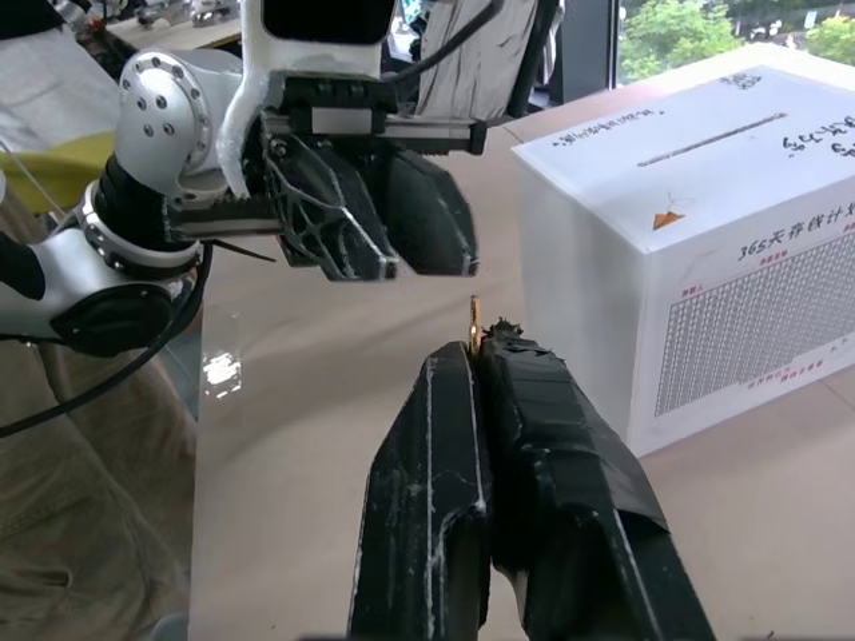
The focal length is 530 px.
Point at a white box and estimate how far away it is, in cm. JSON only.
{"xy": [690, 321], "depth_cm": 24.0}
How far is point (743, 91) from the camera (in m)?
0.303
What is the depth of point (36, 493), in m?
0.538
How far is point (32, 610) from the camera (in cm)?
58.0
